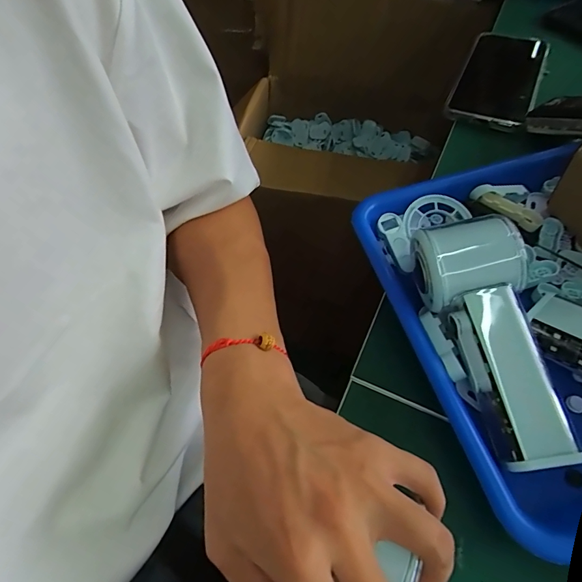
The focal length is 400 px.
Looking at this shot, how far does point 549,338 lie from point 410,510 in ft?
0.490

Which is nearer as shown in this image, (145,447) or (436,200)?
(145,447)

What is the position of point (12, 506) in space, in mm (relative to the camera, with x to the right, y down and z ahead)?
(-144, 111, 210)

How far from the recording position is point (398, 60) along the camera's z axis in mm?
678

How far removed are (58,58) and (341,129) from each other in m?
0.769

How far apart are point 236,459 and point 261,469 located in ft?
0.045

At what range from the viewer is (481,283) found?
25.4cm

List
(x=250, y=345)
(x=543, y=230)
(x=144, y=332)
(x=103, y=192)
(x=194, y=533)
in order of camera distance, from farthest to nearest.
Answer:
(x=543, y=230) → (x=194, y=533) → (x=144, y=332) → (x=250, y=345) → (x=103, y=192)

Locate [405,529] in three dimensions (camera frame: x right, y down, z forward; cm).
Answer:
(4.6, 9.7, 17.1)

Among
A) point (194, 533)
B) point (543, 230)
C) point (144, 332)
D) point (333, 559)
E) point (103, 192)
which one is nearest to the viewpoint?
point (333, 559)

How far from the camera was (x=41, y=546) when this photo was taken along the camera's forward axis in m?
0.219

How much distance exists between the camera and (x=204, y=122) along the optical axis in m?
0.253

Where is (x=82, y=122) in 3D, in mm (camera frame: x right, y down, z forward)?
(-91, -73, 169)

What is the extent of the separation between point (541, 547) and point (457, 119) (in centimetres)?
36.1

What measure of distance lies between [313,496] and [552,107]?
0.385 meters

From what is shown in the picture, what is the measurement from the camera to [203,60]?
0.767 ft

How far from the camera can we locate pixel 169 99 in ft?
0.749

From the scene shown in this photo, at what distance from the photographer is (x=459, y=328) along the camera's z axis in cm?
25.3

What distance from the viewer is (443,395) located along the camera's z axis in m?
0.245

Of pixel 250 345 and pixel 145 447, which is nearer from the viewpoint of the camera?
pixel 250 345

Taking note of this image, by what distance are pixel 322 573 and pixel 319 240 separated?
552 millimetres

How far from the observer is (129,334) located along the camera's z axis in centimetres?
23.6
